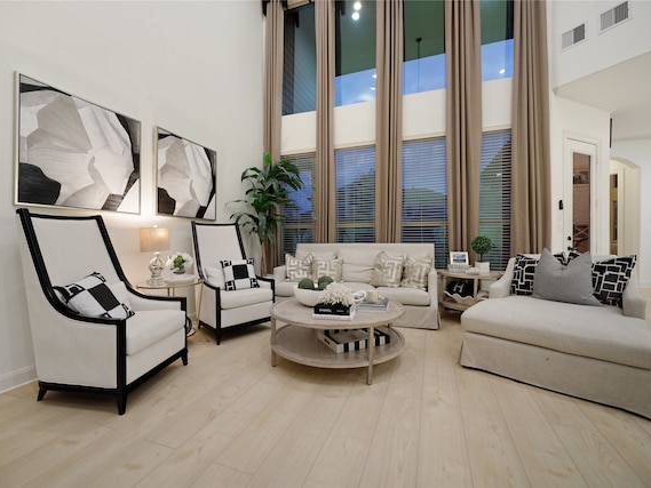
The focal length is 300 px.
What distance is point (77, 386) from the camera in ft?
5.74

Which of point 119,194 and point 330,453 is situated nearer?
point 330,453

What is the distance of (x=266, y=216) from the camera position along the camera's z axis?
448cm

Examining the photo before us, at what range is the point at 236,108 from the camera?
4.36 m

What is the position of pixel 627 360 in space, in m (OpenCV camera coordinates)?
(1.67, 0.64, 1.68)

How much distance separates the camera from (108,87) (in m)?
2.66

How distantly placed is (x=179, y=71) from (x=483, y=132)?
3.75m

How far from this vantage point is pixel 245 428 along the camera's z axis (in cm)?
157

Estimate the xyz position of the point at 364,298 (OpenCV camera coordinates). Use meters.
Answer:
(0.32, 0.45, 2.45)

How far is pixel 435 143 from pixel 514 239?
63.3 inches

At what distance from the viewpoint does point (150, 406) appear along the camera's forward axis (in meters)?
1.78

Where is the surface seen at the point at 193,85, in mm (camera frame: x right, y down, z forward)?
(-1576, -1907, 3620)

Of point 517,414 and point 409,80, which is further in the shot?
point 409,80

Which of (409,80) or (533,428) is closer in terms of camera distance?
(533,428)

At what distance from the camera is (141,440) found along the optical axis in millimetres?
1478

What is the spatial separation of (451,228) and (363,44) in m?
3.08

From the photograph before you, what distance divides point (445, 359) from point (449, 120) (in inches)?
119

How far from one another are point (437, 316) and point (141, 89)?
3790mm

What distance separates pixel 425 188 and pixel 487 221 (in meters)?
0.90

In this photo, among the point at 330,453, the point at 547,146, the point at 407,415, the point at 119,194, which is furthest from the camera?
the point at 547,146

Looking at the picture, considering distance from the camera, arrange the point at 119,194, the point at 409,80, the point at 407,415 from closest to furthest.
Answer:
the point at 407,415
the point at 119,194
the point at 409,80

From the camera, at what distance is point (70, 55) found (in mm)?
2374

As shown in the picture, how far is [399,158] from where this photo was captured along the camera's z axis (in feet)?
13.7
